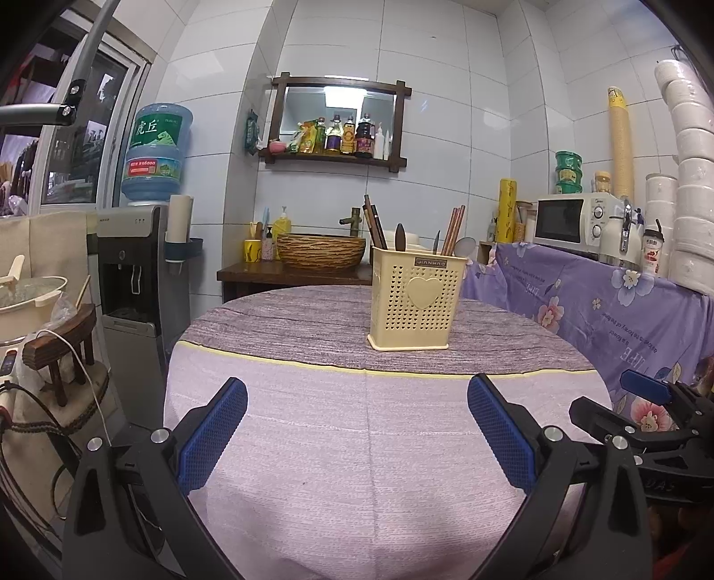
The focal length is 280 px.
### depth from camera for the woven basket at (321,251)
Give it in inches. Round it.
approximately 40in

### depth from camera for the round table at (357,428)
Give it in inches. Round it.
approximately 10in

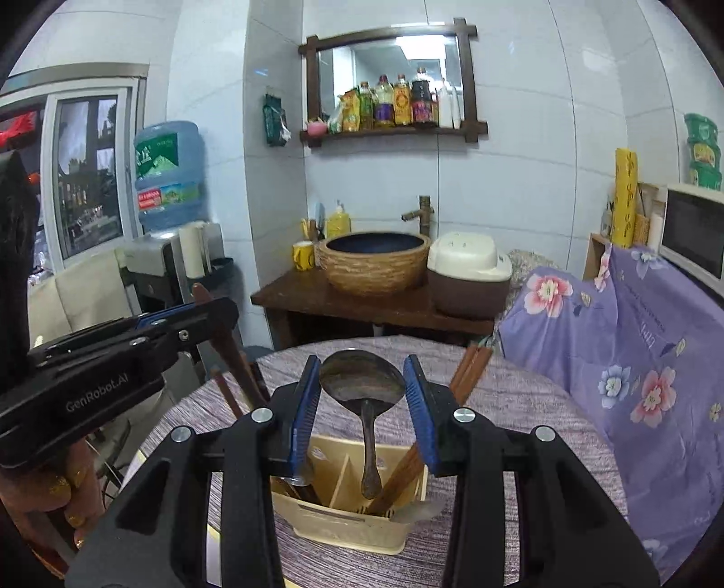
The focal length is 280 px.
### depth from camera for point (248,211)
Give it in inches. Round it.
approximately 34in

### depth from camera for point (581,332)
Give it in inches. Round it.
approximately 22in

